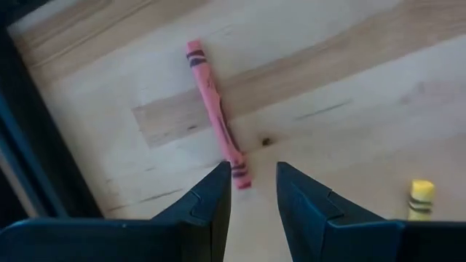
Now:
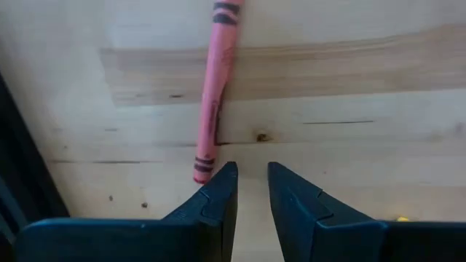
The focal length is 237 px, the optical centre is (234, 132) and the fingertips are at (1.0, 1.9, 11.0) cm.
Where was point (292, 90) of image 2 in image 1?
[275, 97]
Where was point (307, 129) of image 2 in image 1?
[300, 123]
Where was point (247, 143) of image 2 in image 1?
[258, 148]
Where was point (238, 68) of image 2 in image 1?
[230, 93]
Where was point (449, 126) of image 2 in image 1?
[412, 87]
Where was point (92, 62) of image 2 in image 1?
[128, 119]
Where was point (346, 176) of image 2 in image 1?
[349, 154]
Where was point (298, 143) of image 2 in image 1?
[299, 137]
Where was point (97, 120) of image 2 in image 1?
[139, 163]
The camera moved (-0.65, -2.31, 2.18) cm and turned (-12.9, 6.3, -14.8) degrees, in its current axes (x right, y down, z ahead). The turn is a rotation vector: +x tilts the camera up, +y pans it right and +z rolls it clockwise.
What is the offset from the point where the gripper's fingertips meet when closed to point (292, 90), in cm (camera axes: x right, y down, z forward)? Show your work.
In image 1: (275, 97)
Lens distortion: small
Without the rotation = (275, 97) rotated by (12.9, -6.3, 14.8) degrees = (265, 50)
Shift in y = 50 − 90 = -40 px
Pixels from centre = 50 − 132 = -82 px
Depth = (focal length × move down − pixels from centre × move ahead) / shift = (237 × (-2.31) − (-82) × 2.18) / (-40) = (-547.47 − (-178.76)) / (-40) = -368.71 / (-40) = 9.2 cm
Right of the camera = (x − centre x) × depth / focal length = (292 − 234) × 9.2 / 237 = 2.3 cm
Down from the camera = (y − centre y) × depth / focal length = (90 − 132) × 9.2 / 237 = -1.6 cm
Offset = (right, down, depth) − fingertips = (2.3, -1.6, 9.2) − (1.0, 1.9, 11.0) = (1.3, -3.5, -1.8) cm
If I closed now, would that point be between the fingertips? no
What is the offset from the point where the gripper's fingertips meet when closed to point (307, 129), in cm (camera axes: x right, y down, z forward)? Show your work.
In image 1: (300, 123)
Lens distortion: small
Without the rotation = (300, 123) rotated by (12.9, -6.3, 14.8) degrees = (281, 84)
Shift in y = 84 − 129 = -45 px
Pixels from centre = 84 − 132 = -48 px
Depth = (focal length × move down − pixels from centre × move ahead) / shift = (237 × (-2.31) − (-48) × 2.18) / (-45) = (-547.47 − (-104.64)) / (-45) = -442.83 / (-45) = 9.8 cm
Right of the camera = (x − centre x) × depth / focal length = (307 − 234) × 9.8 / 237 = 3.0 cm
Down from the camera = (y − centre y) × depth / focal length = (129 − 132) × 9.8 / 237 = -0.1 cm
Offset = (right, down, depth) − fingertips = (3.0, -0.1, 9.8) − (1.0, 1.9, 11.0) = (2.0, -2.0, -1.2) cm
If I closed now, would that point be between the fingertips? no
